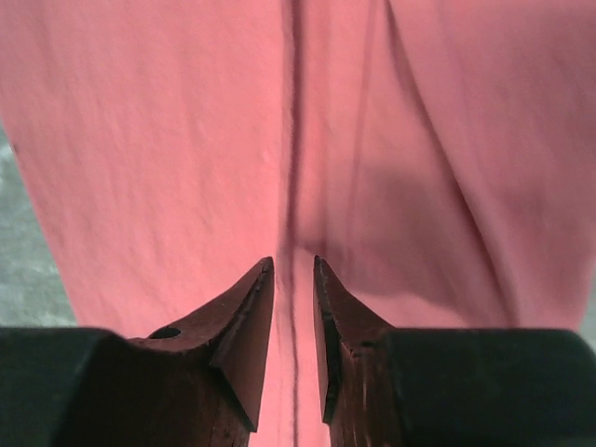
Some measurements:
Prompt: How far am I from the red cloth at (408, 142), measured at the fingertips? (in m) Round it.
Response: 0.07 m

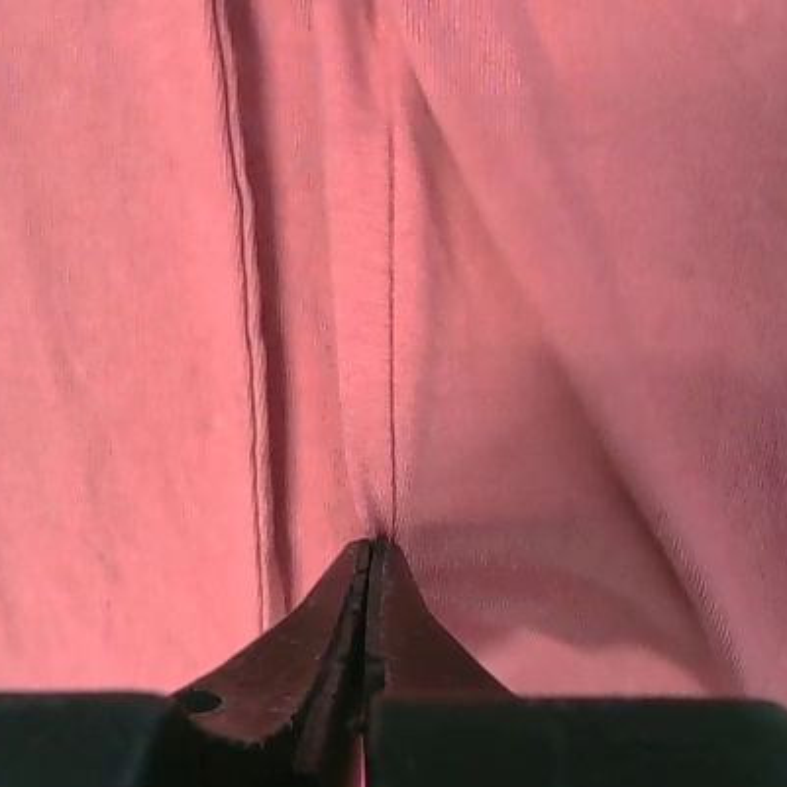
Prompt: How far am I from the red cloth at (156, 303), measured at the fingertips? (in m) Round it.
Response: 0.06 m

